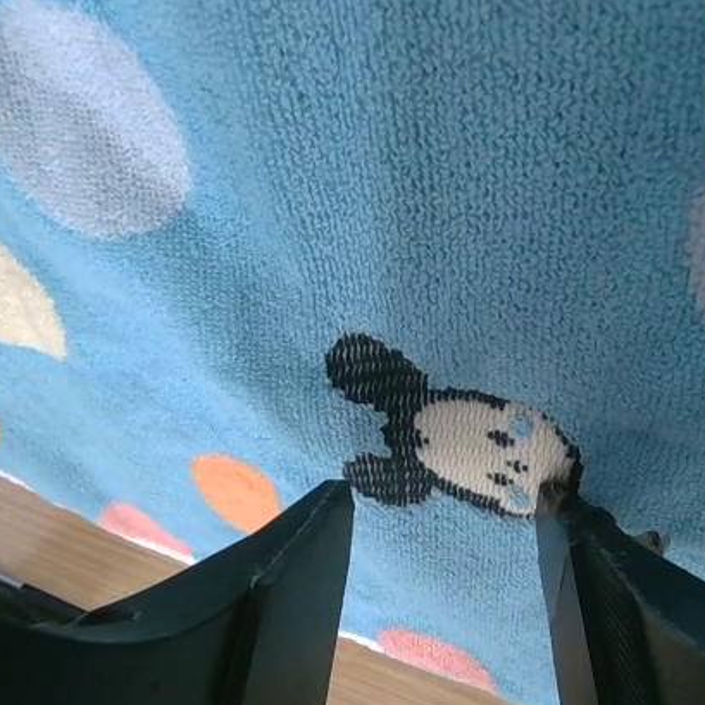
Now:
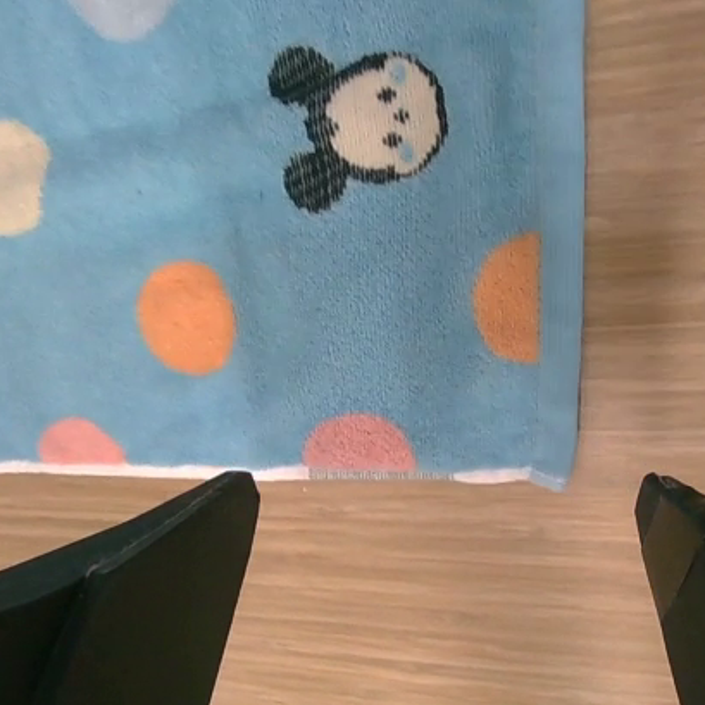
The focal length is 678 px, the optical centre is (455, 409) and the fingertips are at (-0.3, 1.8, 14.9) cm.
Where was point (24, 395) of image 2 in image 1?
[78, 474]
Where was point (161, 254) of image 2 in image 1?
[213, 446]
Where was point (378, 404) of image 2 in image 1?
[465, 646]
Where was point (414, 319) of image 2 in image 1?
[513, 623]
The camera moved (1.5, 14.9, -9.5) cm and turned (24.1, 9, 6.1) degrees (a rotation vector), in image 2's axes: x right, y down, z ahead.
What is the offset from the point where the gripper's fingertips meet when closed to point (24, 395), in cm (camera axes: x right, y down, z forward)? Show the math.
Same point in image 1: (78, 474)
Lens distortion: small
Corrected for the turn = (78, 474) rotated by (-24.1, -9, -6.1) degrees = (-131, 887)
Shift in y = 887 - 395 = 492 px
Pixels from centre = 887 - 409 = 478 px
Depth = (focal length * move down - pixels from centre * move ahead) / shift = (678 * 14.9 - 478 * (-9.5)) / 492 = (10102.2 - (-4541)) / 492 = 14643.2 / 492 = 29.8 cm
Right of the camera ≈ -19.2 cm
Down from the camera ≈ -0.6 cm
Offset = (right, down, depth) - fingertips = (-19.2, -0.6, 29.8) - (-0.3, 1.8, 14.9) = (-18.9, -2.4, 14.9) cm
Is that point where the fingertips would close? no
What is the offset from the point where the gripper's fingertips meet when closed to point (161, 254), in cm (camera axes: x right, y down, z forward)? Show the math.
Same point in image 1: (213, 446)
Lens distortion: small
Corrected for the turn = (213, 446) rotated by (-24.1, -9, -6.1) degrees = (63, 814)
Shift in y = 814 - 254 = 560 px
Pixels from centre = 814 - 409 = 405 px
Depth = (focal length * move down - pixels from centre * move ahead) / shift = (678 * 14.9 - 405 * (-9.5)) / 560 = (10102.2 - (-3847.5)) / 560 = 13949.7 / 560 = 24.9 cm
Right of the camera ≈ -11.0 cm
Down from the camera ≈ -5.8 cm
Offset = (right, down, depth) - fingertips = (-11.0, -5.8, 24.9) - (-0.3, 1.8, 14.9) = (-10.7, -7.6, 10.0) cm
Is that point where the fingertips would close? no
